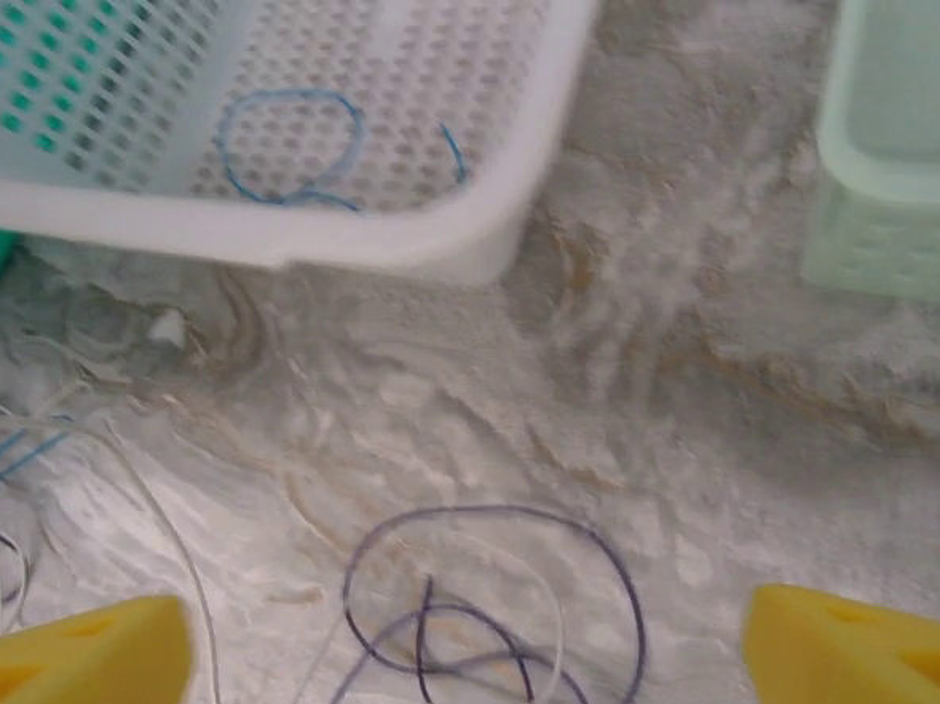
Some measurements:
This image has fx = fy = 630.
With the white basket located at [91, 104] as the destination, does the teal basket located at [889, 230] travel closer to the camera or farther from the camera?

Farther

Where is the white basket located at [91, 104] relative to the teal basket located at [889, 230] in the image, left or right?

Left

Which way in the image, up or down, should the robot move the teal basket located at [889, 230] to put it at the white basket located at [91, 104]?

Up

